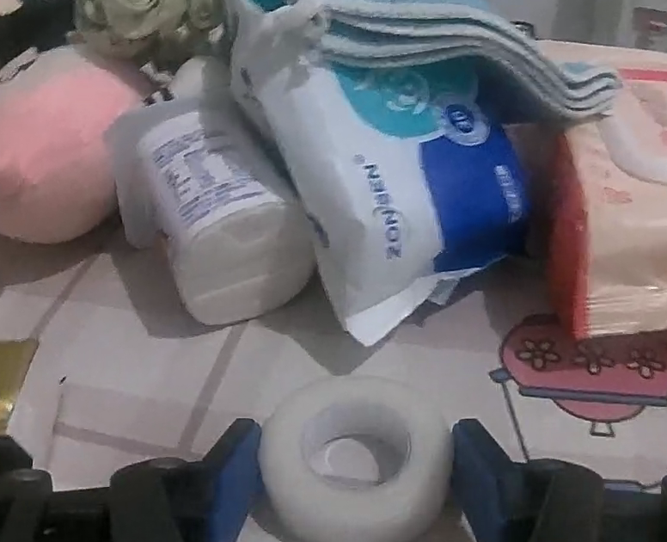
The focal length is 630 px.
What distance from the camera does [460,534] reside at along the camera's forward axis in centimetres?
15.5

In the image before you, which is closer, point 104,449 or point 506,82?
point 104,449

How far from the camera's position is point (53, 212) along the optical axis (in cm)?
23.2

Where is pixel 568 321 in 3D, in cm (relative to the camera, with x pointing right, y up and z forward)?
(7.7, -1.6, 19.8)

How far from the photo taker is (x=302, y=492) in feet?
0.42

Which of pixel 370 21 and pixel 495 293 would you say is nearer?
pixel 370 21

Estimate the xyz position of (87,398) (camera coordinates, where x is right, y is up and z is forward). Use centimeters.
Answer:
(-8.3, -4.2, 19.9)

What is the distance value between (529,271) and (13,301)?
0.21 m

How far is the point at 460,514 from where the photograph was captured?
0.15 metres

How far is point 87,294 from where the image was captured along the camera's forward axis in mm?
243

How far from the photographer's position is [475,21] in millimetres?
199

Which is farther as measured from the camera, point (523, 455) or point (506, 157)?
point (506, 157)

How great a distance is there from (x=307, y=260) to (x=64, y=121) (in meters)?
0.10

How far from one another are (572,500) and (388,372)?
4.81 inches

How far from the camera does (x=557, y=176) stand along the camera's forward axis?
0.720 feet

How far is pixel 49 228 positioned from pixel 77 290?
28 millimetres

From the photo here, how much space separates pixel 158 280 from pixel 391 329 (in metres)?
0.10

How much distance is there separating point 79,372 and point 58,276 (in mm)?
62

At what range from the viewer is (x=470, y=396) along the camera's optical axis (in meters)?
0.20

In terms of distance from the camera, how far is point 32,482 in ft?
0.28

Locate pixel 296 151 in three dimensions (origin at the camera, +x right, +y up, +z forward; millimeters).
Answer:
(-11, 37, 195)
